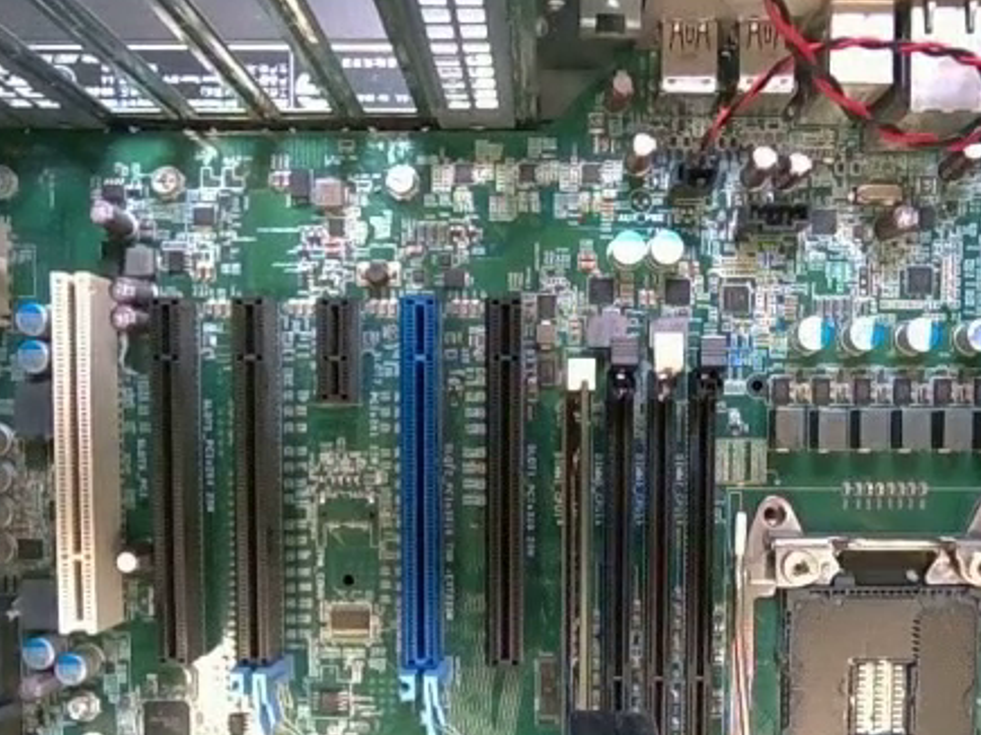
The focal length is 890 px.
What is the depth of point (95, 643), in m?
0.222
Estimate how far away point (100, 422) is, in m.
0.210
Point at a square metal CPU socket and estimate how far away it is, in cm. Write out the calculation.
Location: (880, 733)
Opposite edges: (789, 695), (976, 700)
Size in the image = √((976 − 789)² + (700 − 695)²) = 187 px
Actual size ≈ 4.8 cm
Distance = focal length × actual size / size in the image = 890 × 4.8 / 187 = 22.8 cm
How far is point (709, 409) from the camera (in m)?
0.214
